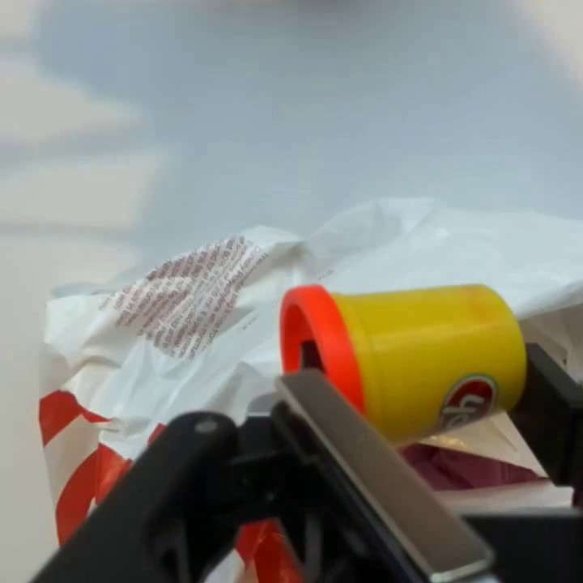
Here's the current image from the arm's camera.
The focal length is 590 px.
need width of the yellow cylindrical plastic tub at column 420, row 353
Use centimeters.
Just about 3.8 centimeters.
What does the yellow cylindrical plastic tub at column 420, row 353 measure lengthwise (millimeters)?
Approximately 71 millimeters.
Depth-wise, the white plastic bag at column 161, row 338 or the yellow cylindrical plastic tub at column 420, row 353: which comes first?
It's the yellow cylindrical plastic tub.
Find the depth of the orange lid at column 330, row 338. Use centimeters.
The depth is 14.4 centimeters.
